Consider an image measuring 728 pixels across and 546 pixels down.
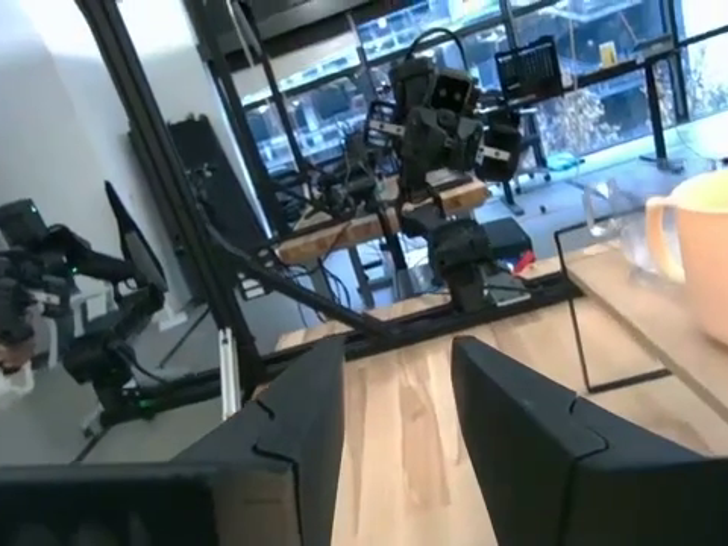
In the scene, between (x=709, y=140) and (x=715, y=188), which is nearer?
(x=715, y=188)

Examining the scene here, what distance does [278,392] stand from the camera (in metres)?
0.076

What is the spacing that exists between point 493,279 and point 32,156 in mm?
3664

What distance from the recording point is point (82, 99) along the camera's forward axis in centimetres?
334.9

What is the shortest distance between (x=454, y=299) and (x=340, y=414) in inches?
26.76

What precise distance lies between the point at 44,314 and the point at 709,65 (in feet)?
16.499

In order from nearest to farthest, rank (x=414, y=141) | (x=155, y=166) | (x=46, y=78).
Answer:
(x=414, y=141) < (x=155, y=166) < (x=46, y=78)

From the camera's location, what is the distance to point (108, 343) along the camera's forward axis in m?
0.787

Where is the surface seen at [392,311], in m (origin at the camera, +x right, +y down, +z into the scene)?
(0.050, 0.068, 0.878)

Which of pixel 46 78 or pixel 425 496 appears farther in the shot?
pixel 46 78

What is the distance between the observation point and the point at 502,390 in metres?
0.081

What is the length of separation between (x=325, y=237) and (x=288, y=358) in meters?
0.982

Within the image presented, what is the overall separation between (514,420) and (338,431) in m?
0.032

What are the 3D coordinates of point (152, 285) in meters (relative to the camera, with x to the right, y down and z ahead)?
(-0.404, 0.024, 0.944)

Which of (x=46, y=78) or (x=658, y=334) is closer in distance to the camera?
(x=658, y=334)

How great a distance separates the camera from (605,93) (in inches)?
163.54

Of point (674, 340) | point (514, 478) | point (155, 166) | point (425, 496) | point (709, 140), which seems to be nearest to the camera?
point (514, 478)

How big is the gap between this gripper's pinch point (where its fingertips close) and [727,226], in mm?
224

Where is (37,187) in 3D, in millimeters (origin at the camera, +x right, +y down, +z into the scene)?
(-2265, -595, 3396)

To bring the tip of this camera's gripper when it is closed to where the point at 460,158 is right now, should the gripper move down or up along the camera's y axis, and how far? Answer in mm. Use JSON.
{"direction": "up", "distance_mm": 151}

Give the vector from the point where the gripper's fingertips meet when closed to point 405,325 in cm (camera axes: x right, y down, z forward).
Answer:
(5.4, 6.1, 65.2)

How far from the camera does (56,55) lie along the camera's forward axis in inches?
126.68

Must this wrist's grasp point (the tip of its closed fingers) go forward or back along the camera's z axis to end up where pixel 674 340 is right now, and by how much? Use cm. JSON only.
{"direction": "forward", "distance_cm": 20.7}

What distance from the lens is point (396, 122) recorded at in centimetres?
58.5

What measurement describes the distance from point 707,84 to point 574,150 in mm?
1170

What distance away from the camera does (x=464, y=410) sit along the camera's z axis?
0.325 feet

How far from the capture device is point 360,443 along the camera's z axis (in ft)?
1.845
